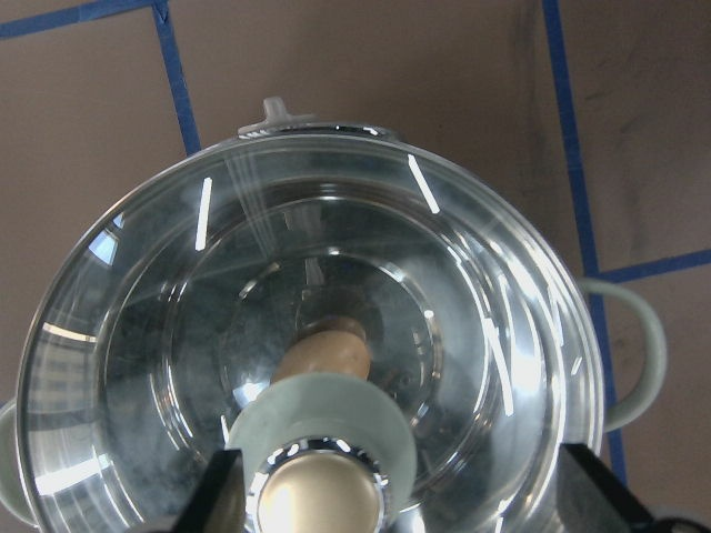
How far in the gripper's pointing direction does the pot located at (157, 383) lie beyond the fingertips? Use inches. 3.5 in.
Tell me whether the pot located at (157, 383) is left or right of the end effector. Left.
